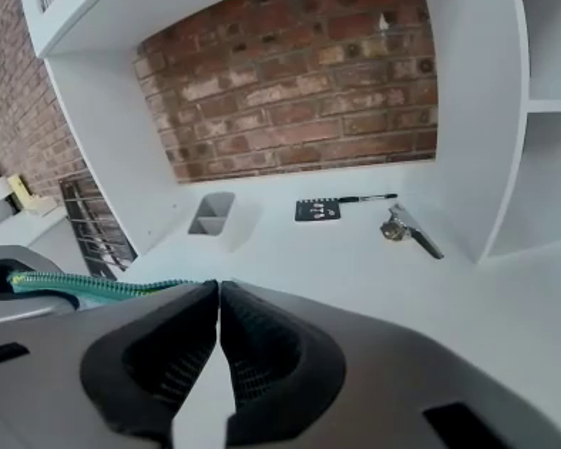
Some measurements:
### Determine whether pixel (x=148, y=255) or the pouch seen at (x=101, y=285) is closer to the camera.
pouch seen at (x=101, y=285)

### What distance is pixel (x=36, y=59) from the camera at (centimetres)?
36.6

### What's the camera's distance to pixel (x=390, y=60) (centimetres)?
40.4

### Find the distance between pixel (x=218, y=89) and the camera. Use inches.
18.8

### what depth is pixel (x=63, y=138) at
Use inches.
24.6

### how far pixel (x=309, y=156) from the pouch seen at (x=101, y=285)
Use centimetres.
55.3

